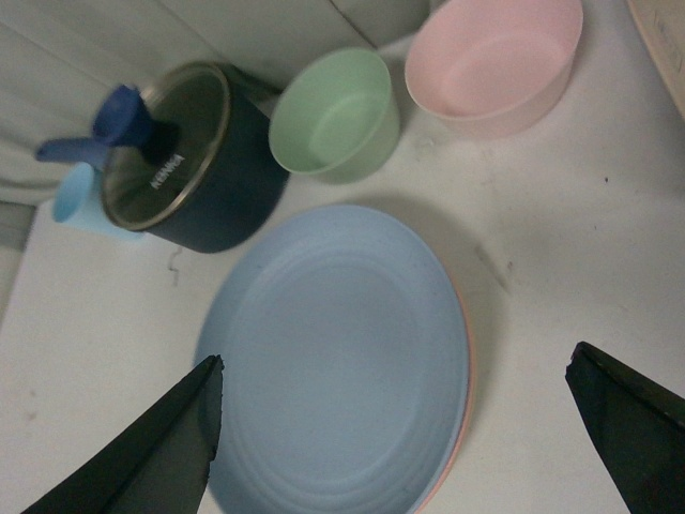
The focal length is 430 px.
What's the spacing between the jaw tips and the blue plate near (x=336, y=327)? No need to be exact.
Answer: 23 centimetres
